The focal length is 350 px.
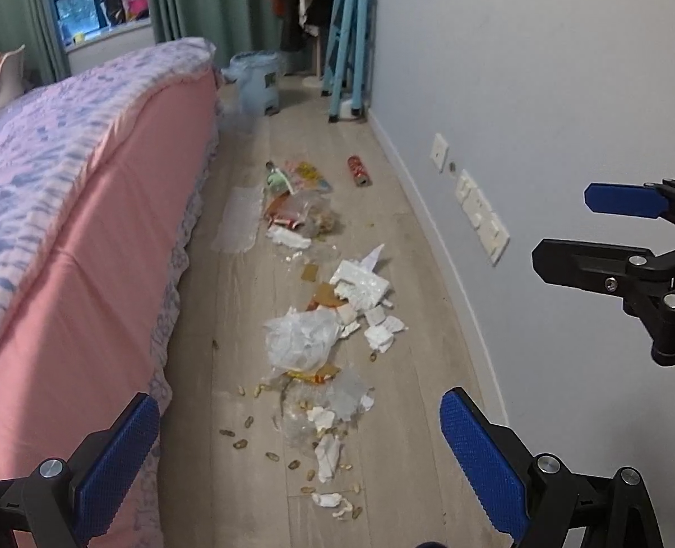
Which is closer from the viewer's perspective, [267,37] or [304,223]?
[304,223]

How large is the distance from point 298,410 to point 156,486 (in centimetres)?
36.8

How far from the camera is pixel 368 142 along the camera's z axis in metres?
1.533

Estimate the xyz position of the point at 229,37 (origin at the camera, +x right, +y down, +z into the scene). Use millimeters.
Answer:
(-653, -1571, 1801)

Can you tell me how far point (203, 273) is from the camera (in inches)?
38.05

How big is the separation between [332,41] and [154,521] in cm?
212.9

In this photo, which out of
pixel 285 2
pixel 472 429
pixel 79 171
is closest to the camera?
pixel 472 429

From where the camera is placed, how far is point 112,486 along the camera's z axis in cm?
6.5

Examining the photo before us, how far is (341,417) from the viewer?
0.726 meters

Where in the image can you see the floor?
(418, 281)

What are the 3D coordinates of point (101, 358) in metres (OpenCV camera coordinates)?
(-0.377, 0.133, 0.451)

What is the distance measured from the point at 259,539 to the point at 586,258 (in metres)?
0.735

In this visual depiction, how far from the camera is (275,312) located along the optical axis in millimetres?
901

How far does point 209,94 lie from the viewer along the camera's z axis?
128.6 centimetres

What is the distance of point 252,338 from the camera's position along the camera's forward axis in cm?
84.4

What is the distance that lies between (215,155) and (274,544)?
1453 millimetres

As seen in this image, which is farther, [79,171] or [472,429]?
[79,171]

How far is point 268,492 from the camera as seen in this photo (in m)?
0.605
